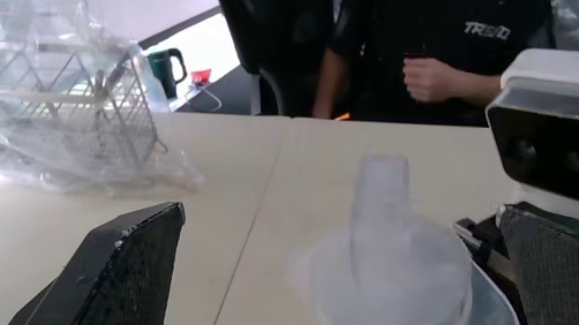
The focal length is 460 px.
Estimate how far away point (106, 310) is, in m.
0.066
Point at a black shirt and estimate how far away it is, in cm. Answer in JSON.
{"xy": [448, 12], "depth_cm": 95.0}
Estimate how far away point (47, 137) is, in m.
0.432
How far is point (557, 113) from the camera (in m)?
0.135
